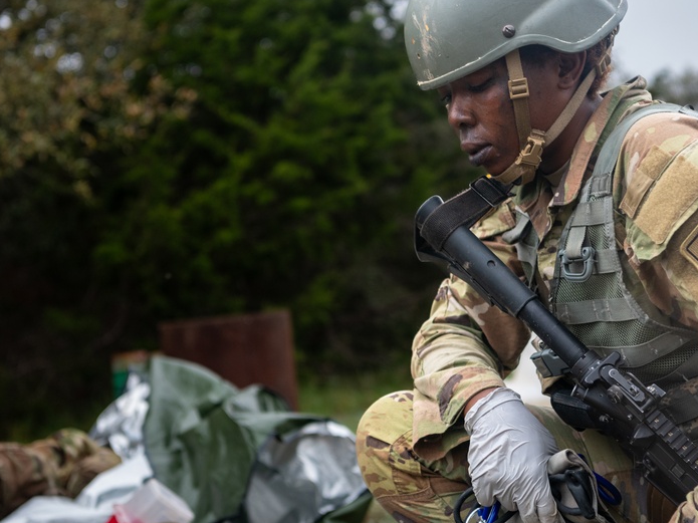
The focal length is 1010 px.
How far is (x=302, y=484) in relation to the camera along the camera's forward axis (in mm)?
4070

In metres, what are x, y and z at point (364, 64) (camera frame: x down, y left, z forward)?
(-2.13, -0.16, 10.91)

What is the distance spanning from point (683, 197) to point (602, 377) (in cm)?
45

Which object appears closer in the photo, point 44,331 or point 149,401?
point 149,401

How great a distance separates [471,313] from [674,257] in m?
0.79

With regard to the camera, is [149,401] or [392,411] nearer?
[392,411]

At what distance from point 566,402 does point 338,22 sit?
29.6 feet

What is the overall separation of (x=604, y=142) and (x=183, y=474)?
261cm

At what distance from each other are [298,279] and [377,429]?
727cm

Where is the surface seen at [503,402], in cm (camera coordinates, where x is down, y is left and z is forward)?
(34, -37, 245)

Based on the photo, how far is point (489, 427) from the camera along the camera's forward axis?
7.80 ft

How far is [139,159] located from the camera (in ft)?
29.6

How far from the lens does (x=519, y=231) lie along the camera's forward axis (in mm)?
2653

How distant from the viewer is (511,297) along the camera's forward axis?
8.07 ft

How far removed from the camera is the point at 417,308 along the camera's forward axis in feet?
36.5

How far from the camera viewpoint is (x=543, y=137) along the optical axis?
96.5 inches

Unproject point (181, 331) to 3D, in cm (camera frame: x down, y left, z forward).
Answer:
(48, 115, 703)

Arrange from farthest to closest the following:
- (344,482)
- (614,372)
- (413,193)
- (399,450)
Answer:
(413,193) → (344,482) → (399,450) → (614,372)

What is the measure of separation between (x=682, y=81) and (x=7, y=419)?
20.6 m

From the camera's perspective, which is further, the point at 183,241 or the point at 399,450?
the point at 183,241

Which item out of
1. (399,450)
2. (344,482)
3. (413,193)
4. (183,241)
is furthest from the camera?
(413,193)

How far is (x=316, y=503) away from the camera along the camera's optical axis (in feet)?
13.2

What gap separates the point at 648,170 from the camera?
2156 millimetres
